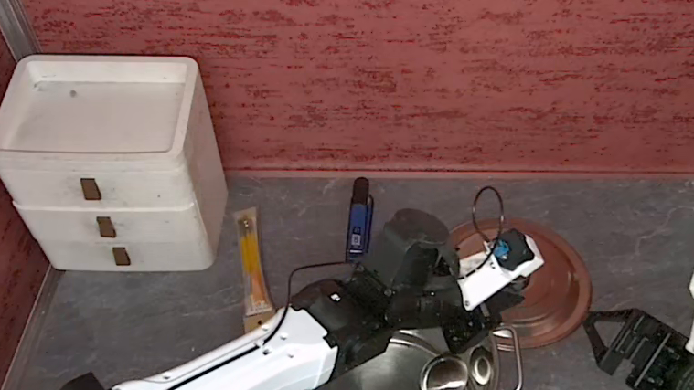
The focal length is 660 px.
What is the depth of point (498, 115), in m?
1.165
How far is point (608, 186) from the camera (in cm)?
123.1
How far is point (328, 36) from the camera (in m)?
1.042
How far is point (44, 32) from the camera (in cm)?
103.8
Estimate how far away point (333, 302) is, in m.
0.602
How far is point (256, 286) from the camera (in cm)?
106.0
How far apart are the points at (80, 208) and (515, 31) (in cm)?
71.2
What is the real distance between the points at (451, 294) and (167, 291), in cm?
56.4
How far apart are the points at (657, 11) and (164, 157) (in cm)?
76.3
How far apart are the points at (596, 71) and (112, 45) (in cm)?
79.0
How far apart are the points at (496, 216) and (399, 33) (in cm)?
36.5
